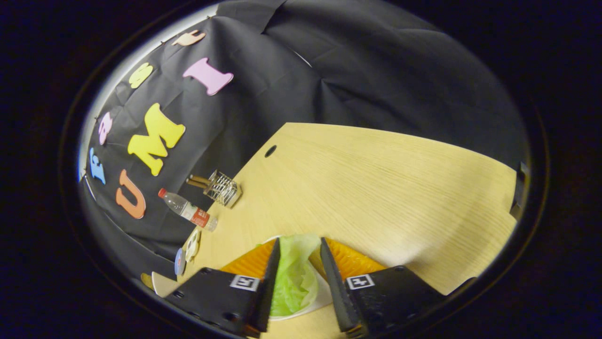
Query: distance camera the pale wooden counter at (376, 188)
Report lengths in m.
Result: 0.162 m
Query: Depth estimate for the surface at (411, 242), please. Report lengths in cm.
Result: 9.3 cm
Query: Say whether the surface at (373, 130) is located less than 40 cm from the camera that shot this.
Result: Yes
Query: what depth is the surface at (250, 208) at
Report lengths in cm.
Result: 32.8 cm
